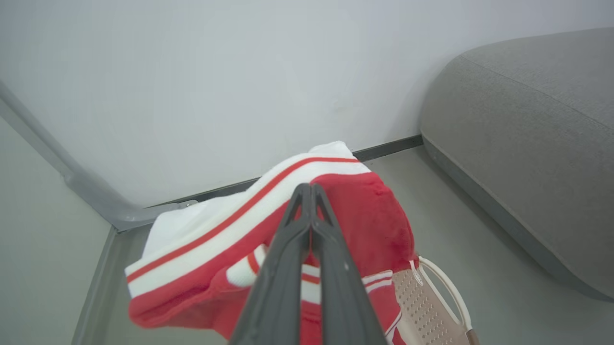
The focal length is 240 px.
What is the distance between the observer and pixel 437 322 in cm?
36.6

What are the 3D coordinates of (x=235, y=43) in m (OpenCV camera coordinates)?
(-0.139, -0.271, 0.440)

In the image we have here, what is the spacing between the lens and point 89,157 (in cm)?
49.3

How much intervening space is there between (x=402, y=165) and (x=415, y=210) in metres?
0.178

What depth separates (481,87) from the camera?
0.470m

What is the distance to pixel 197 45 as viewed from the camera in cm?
42.4

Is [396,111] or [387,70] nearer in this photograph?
[387,70]

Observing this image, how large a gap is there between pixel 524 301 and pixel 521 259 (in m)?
0.096

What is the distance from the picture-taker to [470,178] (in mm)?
540

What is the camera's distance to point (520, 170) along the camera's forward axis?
16.77 inches

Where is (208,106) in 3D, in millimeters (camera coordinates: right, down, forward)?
(-216, -169, 503)

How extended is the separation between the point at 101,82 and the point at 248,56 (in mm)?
280

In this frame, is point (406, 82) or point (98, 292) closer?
point (98, 292)

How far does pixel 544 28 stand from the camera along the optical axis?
602 mm

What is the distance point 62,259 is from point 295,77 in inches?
23.12

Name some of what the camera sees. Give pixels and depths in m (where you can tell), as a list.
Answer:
- basket [426, 297]: 0.381 m
- clothing [373, 225]

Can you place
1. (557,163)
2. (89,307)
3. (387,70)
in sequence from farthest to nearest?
(387,70) > (89,307) > (557,163)

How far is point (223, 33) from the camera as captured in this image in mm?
424
